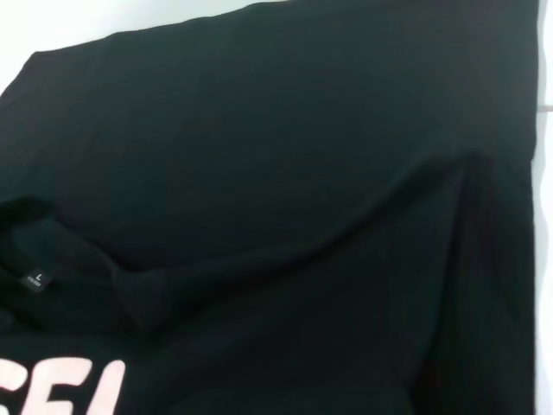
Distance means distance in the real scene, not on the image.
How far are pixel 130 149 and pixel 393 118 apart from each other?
0.21 meters

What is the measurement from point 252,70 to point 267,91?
0.125 feet

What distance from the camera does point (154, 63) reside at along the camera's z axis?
0.51 m

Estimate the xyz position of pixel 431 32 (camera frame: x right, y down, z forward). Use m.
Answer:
(0.111, -0.131, 0.391)

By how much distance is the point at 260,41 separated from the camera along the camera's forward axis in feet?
1.54

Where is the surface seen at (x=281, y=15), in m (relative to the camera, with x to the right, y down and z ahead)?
(0.000, -0.177, 0.483)

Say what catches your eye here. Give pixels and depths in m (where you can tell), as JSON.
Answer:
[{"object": "shirt", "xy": [258, 173], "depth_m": 0.354}, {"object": "lettering", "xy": [41, 386]}]

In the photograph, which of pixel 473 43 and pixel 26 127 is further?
pixel 26 127

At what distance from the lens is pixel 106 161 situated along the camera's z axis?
16.79 inches

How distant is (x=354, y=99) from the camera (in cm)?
37.2

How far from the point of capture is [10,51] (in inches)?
26.57

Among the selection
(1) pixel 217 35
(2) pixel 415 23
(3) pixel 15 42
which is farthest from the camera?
(3) pixel 15 42

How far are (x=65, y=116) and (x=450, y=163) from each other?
36.9cm

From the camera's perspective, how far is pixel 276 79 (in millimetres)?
422

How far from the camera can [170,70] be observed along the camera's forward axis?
489mm

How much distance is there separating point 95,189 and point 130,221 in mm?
60

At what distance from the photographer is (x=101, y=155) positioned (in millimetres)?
435

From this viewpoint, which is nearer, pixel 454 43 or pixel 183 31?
pixel 454 43
